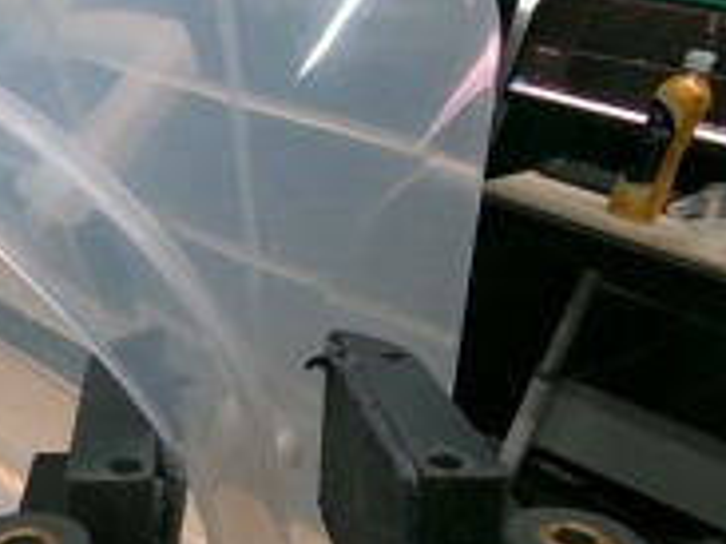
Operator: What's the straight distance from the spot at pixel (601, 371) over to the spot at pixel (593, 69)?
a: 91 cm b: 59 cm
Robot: b
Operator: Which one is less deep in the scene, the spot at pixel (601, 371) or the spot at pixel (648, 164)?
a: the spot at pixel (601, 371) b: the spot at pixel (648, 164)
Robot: b
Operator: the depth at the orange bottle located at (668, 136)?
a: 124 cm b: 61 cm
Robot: a
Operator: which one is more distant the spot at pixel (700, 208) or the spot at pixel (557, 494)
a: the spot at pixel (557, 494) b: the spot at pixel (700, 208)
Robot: a
